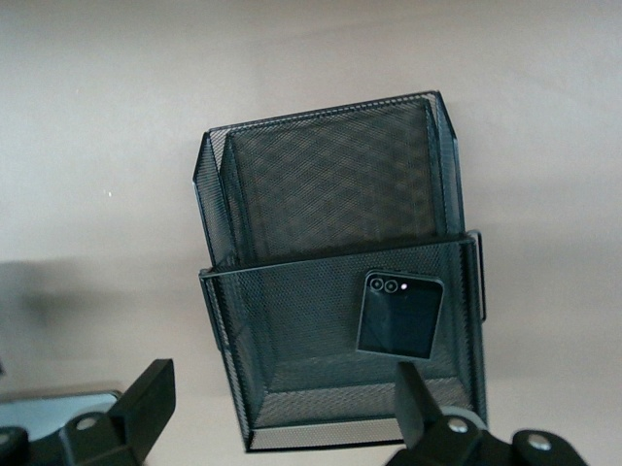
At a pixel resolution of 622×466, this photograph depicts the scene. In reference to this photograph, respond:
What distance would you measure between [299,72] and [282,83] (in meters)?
0.03

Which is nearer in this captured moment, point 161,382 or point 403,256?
point 161,382

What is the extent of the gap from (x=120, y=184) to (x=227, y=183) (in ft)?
0.55

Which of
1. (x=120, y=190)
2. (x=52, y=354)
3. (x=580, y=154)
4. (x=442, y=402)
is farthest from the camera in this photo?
(x=52, y=354)

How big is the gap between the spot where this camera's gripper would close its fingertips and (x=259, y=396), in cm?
31.3

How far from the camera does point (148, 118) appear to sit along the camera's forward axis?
47.2 centimetres

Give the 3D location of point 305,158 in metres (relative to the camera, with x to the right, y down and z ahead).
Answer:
(-0.010, -0.093, 0.463)

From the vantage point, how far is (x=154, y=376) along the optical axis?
13.3 cm

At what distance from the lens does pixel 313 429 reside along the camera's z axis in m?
0.40

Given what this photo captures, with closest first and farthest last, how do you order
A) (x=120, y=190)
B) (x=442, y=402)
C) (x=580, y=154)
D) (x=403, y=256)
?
1. (x=403, y=256)
2. (x=442, y=402)
3. (x=580, y=154)
4. (x=120, y=190)

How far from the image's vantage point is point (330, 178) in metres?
0.47

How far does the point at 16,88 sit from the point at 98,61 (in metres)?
0.12

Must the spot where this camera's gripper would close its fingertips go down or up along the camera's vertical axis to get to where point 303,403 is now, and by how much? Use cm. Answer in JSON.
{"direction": "down", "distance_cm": 13.9}

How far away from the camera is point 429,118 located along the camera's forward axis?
17.13 inches

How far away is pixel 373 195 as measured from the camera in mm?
467

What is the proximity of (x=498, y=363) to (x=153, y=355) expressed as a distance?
486 millimetres

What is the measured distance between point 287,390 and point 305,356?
0.06 meters

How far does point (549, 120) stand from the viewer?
0.43m

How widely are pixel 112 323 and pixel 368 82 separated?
19.05 inches

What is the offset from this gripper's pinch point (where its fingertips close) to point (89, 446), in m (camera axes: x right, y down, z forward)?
(-0.047, -0.005, -0.067)

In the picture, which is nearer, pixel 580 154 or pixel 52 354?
pixel 580 154

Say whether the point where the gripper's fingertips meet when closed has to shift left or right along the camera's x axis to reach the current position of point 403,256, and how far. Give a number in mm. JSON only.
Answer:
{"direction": "right", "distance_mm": 95}

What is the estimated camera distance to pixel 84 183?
49.9 cm

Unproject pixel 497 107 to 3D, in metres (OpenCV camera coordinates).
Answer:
(0.213, -0.148, 0.433)

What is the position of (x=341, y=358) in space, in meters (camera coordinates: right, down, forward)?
(0.038, 0.168, 0.509)

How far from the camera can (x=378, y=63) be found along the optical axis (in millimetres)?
434
